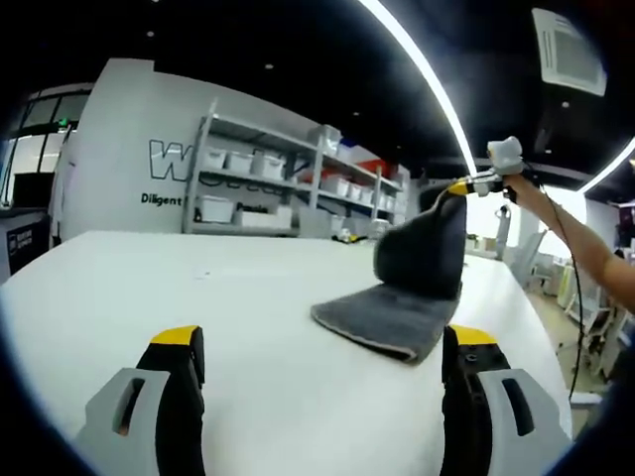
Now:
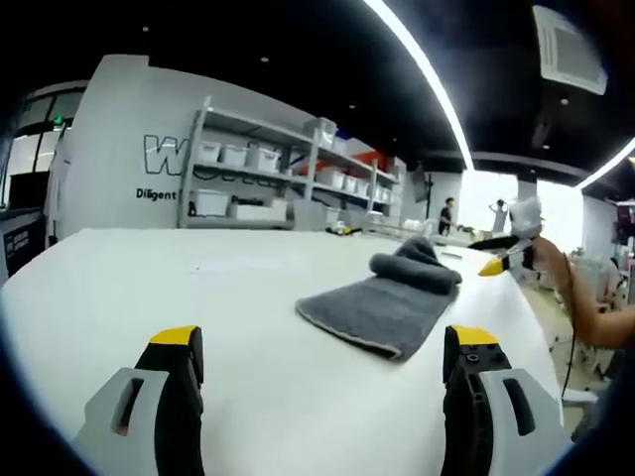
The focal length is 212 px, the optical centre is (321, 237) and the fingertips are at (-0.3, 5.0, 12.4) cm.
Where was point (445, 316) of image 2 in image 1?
[454, 321]
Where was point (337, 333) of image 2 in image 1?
[352, 337]
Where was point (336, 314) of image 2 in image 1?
[349, 319]
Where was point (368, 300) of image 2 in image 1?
[378, 306]
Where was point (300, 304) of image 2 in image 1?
[314, 310]
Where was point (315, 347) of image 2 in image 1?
[323, 350]
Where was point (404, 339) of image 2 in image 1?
[417, 343]
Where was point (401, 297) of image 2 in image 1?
[410, 302]
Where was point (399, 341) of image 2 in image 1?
[412, 345]
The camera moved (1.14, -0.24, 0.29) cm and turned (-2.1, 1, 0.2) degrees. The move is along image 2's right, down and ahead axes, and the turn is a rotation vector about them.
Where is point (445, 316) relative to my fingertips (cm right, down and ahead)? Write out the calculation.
In image 1: (454, 321)
Lens distortion: too large to triangulate
Depth by eye ~ 28.2 cm
Right of the camera ~ 20.1 cm
Down from the camera ~ 12.9 cm
Offset = (right, down, depth) - fingertips = (20.1, 12.9, 28.2) - (-0.3, 5.0, 12.4) = (20.4, 7.9, 15.8) cm
If I closed now, would that point be between the fingertips? no
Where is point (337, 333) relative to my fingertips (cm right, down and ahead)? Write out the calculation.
In image 1: (352, 337)
Lens distortion: small
Corrected for the turn = (352, 337) rotated by (2.1, -1, -0.2) degrees = (348, 327)
Parallax in x = 348 - 337 = 11 px
Pixels from centre = 348 - 321 = 27 px
Depth = (focal length * move right - pixels from centre * move ahead) / parallax = (212 * 1.14 - 27 * 0.29) / 11 = (241.68 - 7.83) / 11 = 233.85 / 11 = 21.3 cm
Right of the camera ~ 1.7 cm
Down from the camera ~ 10.5 cm
Offset = (right, down, depth) - fingertips = (1.7, 10.5, 21.3) - (-0.3, 5.0, 12.4) = (2.0, 5.5, 8.9) cm
If I closed now, would that point be between the fingertips? no
